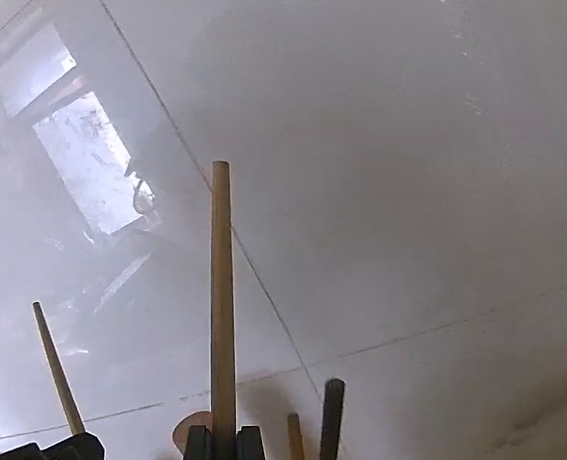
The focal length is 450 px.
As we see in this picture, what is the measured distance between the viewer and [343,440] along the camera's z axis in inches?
11.78

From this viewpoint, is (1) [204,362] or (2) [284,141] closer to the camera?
(2) [284,141]

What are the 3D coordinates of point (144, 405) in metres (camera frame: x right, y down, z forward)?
(-0.109, 0.137, 0.322)

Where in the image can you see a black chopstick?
[330, 440]

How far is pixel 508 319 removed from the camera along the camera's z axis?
24.7 cm

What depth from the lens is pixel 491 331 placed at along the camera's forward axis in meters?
0.252

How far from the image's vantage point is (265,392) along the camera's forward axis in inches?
11.66

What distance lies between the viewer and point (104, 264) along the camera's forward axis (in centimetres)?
28.2

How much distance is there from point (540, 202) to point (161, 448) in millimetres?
339

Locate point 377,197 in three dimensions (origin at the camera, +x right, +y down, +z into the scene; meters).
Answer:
(0.051, -0.019, 0.240)

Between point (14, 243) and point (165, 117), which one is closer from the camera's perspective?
point (165, 117)

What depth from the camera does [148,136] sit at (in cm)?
24.7

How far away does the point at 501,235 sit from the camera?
0.233m

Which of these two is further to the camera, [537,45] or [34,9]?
[34,9]

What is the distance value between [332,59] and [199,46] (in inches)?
2.73

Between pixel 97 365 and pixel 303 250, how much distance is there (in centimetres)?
18.8

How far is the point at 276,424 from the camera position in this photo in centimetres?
30.5

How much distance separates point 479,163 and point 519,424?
0.596ft
